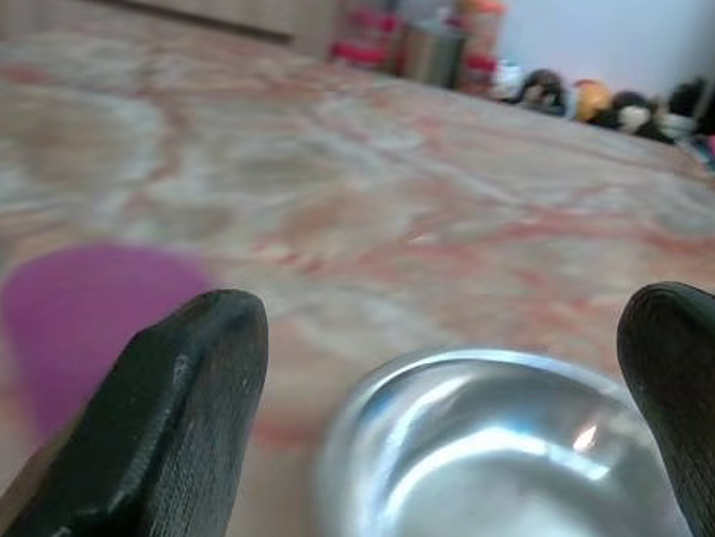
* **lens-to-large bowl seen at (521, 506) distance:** 27.2 cm
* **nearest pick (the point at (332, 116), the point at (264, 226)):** The point at (264, 226)
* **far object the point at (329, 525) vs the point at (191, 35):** The point at (191, 35)
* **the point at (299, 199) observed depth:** 51.5 cm
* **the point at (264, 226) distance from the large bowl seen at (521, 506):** 27.2 cm
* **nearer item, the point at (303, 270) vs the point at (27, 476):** The point at (27, 476)
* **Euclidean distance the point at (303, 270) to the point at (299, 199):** 11.0 cm
